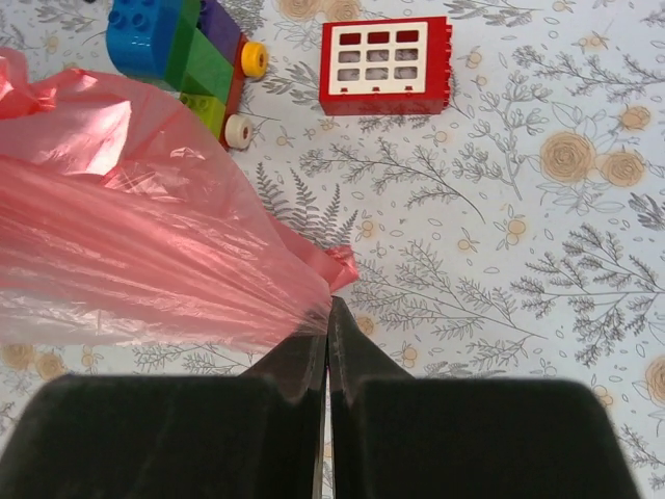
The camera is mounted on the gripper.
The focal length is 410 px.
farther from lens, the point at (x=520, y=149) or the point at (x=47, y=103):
the point at (x=520, y=149)
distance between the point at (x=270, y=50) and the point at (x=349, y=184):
14.2 cm
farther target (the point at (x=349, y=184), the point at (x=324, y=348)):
the point at (x=349, y=184)
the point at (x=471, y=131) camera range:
32.7 cm
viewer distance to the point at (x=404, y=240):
33.3 cm
